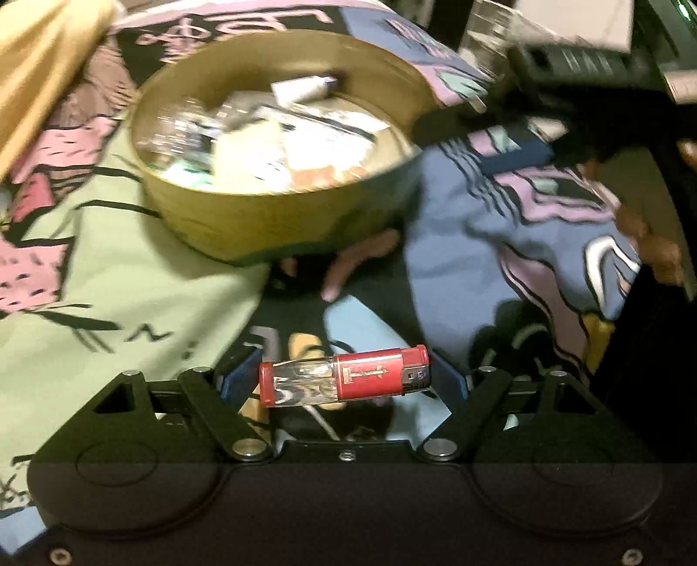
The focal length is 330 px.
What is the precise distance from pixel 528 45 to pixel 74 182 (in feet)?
1.250

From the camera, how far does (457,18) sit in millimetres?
1991

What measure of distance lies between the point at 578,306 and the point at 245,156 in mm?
303

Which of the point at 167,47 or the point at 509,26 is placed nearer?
the point at 167,47

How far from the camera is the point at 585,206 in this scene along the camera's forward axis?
33.2 centimetres

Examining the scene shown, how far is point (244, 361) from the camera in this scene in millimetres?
122

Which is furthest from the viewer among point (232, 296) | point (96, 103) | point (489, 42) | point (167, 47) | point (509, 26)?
point (489, 42)

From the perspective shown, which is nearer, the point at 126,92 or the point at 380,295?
the point at 380,295

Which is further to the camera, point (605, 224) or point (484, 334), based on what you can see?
point (605, 224)

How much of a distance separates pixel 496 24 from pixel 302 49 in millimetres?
1796

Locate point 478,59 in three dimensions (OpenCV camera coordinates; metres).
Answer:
(0.785, -1.285, 1.529)

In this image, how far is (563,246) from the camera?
0.286 meters

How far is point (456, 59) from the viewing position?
490 millimetres

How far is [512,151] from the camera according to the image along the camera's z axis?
0.676 ft

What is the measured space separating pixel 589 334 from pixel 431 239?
0.170 m

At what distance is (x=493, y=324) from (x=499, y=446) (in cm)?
19.1

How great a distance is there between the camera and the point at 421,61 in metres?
0.440

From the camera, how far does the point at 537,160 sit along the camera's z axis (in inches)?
7.60

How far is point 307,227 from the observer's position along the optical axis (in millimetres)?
204

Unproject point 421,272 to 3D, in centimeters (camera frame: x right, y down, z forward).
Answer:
(5.8, -0.1, 24.9)

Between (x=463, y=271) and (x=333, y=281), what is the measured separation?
105mm

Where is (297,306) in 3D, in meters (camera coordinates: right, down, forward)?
(-0.035, 0.023, 0.223)

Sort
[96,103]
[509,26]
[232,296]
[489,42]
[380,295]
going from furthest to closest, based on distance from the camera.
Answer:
[489,42] > [509,26] > [96,103] > [380,295] > [232,296]
